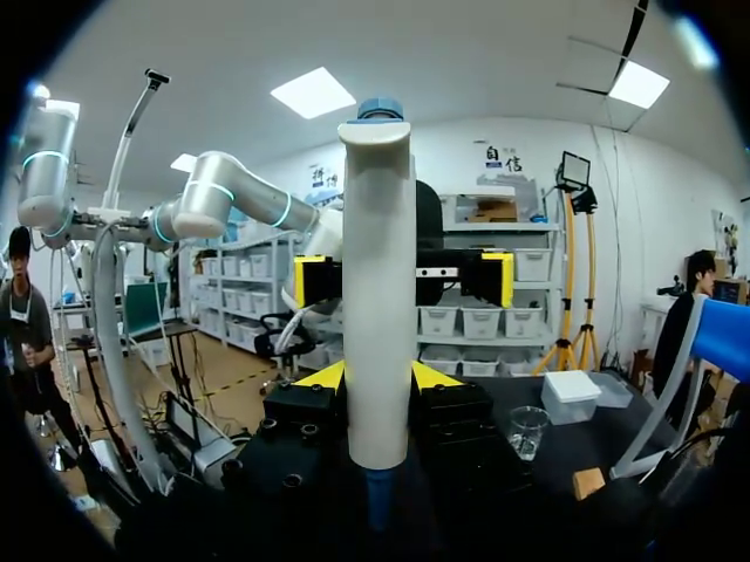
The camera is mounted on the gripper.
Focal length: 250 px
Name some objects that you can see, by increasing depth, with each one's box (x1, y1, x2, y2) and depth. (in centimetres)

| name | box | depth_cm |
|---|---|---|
| clear plastic cup | [506, 406, 550, 461] | 26.8 |
| yellow tripod | [532, 192, 578, 376] | 129.1 |
| white plastic container | [514, 248, 552, 282] | 150.6 |
| white storage bin | [505, 308, 544, 338] | 152.9 |
| white storage bin | [462, 306, 502, 340] | 161.2 |
| white storage bin | [462, 348, 499, 377] | 171.5 |
| white storage bin | [420, 306, 458, 336] | 175.6 |
| cardboard box | [468, 199, 518, 222] | 182.4 |
| white storage bin | [421, 345, 461, 376] | 188.1 |
| white storage bin | [251, 292, 272, 316] | 245.0 |
| white storage bin | [250, 253, 271, 279] | 246.0 |
| white storage bin | [237, 290, 254, 314] | 258.2 |
| white storage bin | [238, 259, 252, 279] | 260.2 |
| white storage bin | [223, 256, 239, 276] | 272.2 |
| white storage bin | [223, 289, 239, 310] | 272.7 |

